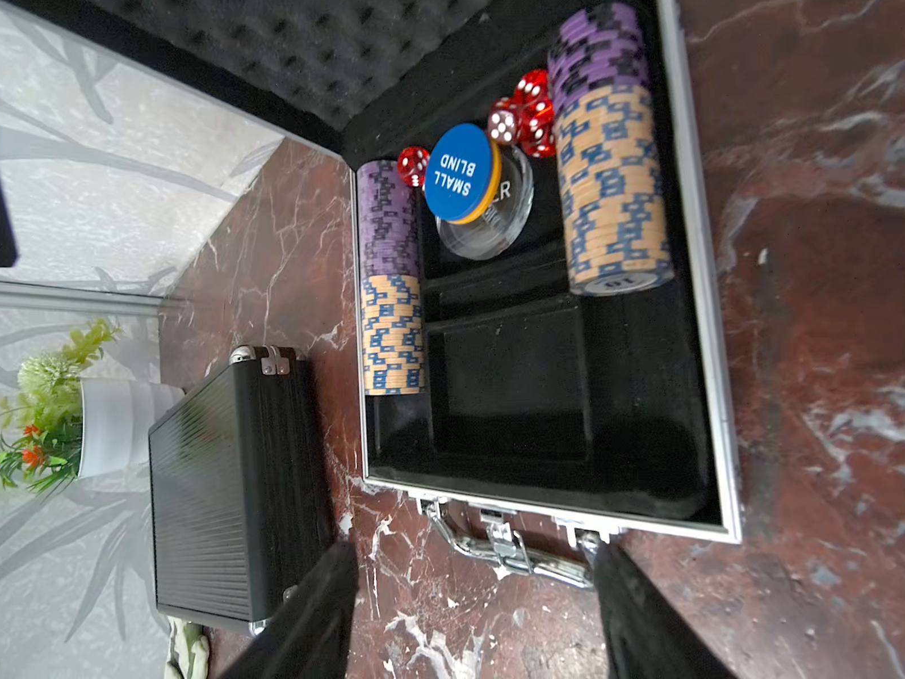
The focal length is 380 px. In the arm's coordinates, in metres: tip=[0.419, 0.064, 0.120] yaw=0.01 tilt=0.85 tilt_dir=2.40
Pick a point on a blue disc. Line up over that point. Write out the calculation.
Blue disc: pixel (458, 172)
Going straight down, the gripper lands at: (592, 490)
Offset right in the picture ≈ -0.075 m
Offset up in the picture ≈ 0.146 m
Picture right, in the arm's axes = (cos(yaw), sin(yaw)) = (cos(0.01), sin(0.01)) = (1.000, 0.010)
Picture up, in the arm's axes = (-sin(yaw), cos(yaw)) = (-0.010, 1.000)
Move = offset right × picture right + offset up × picture up = -0.075 × (1.000, 0.010) + 0.146 × (-0.010, 1.000) = (-0.076, 0.145) m
New position = tip + move = (0.419, 0.064) + (-0.076, 0.145) = (0.343, 0.209) m
Length of the move = √((-0.076)² + 0.145²) = 0.164 m
Lined up already (within 0.02 m)? 0.164 ≥ 0.02, so no
